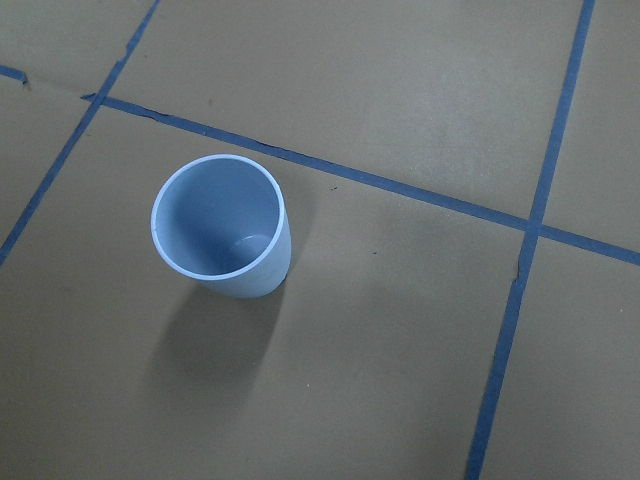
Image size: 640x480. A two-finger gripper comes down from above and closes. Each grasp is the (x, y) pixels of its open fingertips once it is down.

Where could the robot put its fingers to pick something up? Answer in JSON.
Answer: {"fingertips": [[170, 274], [286, 192]]}

